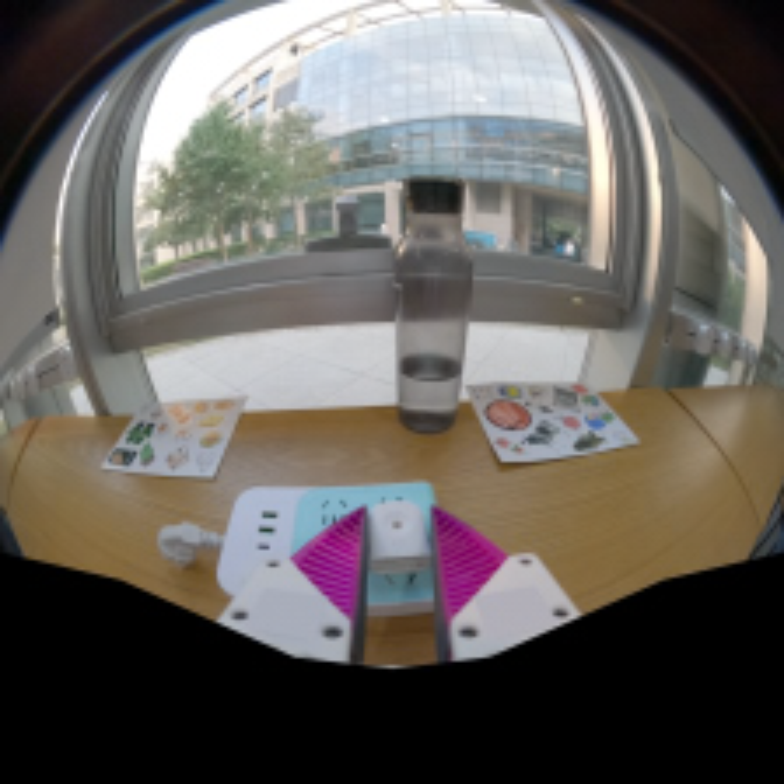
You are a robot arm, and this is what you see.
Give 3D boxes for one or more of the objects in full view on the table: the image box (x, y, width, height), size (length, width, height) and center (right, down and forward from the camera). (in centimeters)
white power plug: [158, 522, 66, 45]; [5.8, 2.2, 4.0]; [-15.4, 12.1, 17.5] cm

